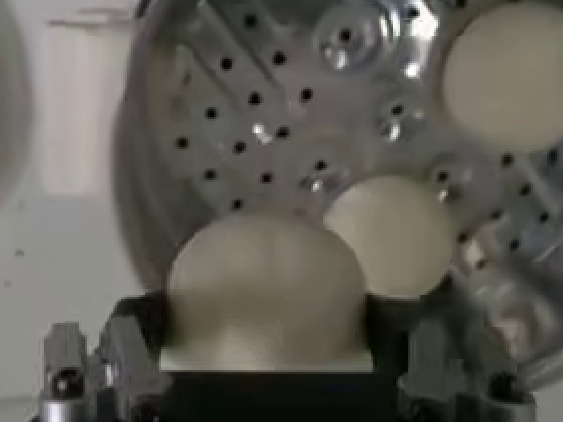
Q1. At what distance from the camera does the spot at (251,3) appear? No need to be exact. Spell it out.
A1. Three hundred twenty-four millimetres

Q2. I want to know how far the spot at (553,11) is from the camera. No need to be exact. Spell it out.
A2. Three hundred thirty-nine millimetres

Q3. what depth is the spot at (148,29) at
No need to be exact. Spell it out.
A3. Two hundred eighty-six millimetres

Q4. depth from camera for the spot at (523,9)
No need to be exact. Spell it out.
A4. Three hundred thirty-six millimetres

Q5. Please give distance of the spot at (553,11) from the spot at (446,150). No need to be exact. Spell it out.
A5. Ninety-one millimetres

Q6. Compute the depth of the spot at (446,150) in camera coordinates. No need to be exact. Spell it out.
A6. Three hundred seventy-eight millimetres

